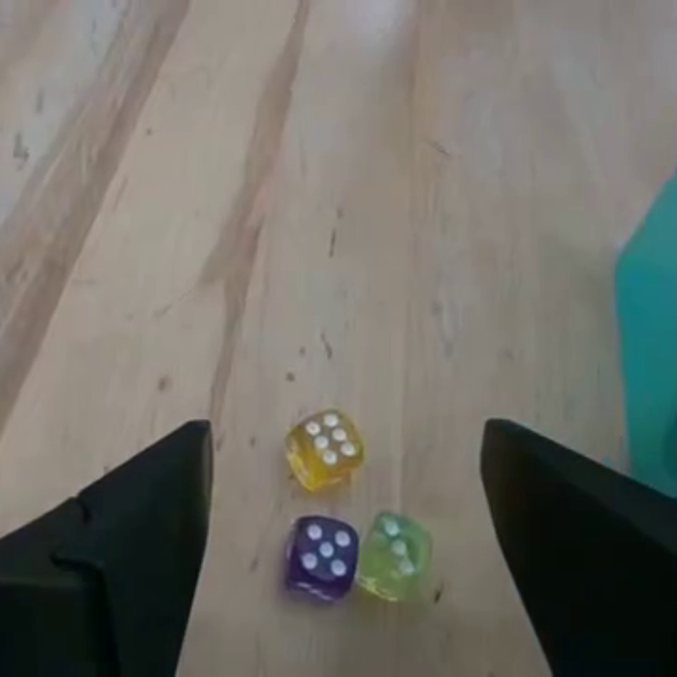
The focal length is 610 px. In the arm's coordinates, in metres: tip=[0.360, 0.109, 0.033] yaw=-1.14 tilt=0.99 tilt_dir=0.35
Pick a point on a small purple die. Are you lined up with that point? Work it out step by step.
Small purple die: at (324, 542)
Going straight down, the gripper lands at: (317, 500)
Offset right in the image ≈ 0.000 m
Offset up in the image ≈ -0.011 m
Image right, in the arm's axes = (cos(yaw), sin(yaw)) = (cos(-1.14), sin(-1.14)) = (0.418, -0.909)
Image up, in the arm's axes = (-sin(yaw), cos(yaw)) = (0.909, 0.418)
Move = offset right · image right + offset up · image up = 0.000 · (0.418, -0.909) + (-0.011) · (0.909, 0.418) = (-0.010, -0.005) m
New position = tip + move = (0.360, 0.109) + (-0.010, -0.005) = (0.350, 0.104) m
Length of the move = √((-0.010)² + (-0.005)²) = 0.011 m
Lined up (within 0.02 m)? 0.011 < 0.02, so yes
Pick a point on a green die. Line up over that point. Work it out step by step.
Green die: at (393, 548)
Going straight down, the gripper lands at: (317, 500)
Offset right in the image ≈ 0.016 m
Offset up in the image ≈ -0.010 m
Image right, in the arm's axes = (cos(yaw), sin(yaw)) = (cos(-1.14), sin(-1.14)) = (0.418, -0.909)
Image up, in the arm's axes = (-sin(yaw), cos(yaw)) = (0.909, 0.418)
Move = offset right · image right + offset up · image up = 0.016 · (0.418, -0.909) + (-0.010) · (0.909, 0.418) = (-0.002, -0.019) m
New position = tip + move = (0.360, 0.109) + (-0.002, -0.019) = (0.358, 0.090) m
Length of the move = √((-0.002)² + (-0.019)²) = 0.019 m
Lined up already (within 0.02 m)? 0.019 < 0.02, so yes
